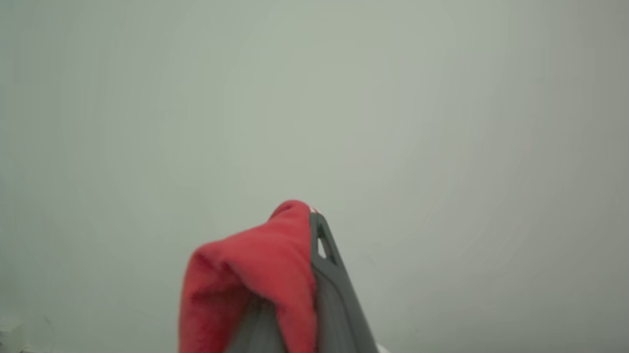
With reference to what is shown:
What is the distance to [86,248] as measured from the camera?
0.710 meters

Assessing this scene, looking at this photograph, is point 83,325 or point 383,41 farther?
point 83,325

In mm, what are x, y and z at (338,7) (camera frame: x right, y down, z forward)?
(49, -349, 606)

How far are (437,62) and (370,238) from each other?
0.401 metres

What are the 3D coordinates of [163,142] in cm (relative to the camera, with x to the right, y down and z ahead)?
(-36.3, -8.3, 66.7)

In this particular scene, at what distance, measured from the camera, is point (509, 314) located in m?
0.631

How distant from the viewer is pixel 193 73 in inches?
25.41

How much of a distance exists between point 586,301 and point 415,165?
1.719 feet

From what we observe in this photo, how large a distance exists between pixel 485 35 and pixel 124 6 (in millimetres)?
790

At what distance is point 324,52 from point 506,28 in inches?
14.55

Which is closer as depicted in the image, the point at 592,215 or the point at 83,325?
the point at 592,215

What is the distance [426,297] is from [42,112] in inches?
42.10

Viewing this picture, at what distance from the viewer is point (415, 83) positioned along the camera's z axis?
608 mm

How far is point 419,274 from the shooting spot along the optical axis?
64.1 cm

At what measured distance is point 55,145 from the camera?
2.270 ft

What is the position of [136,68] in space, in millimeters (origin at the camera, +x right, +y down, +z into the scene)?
(-416, -254, 654)

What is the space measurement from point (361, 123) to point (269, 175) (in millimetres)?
238

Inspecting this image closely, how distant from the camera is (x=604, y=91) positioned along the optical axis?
1.882 ft

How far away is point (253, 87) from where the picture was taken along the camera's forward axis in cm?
63.8

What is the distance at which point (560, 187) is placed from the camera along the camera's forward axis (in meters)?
0.597
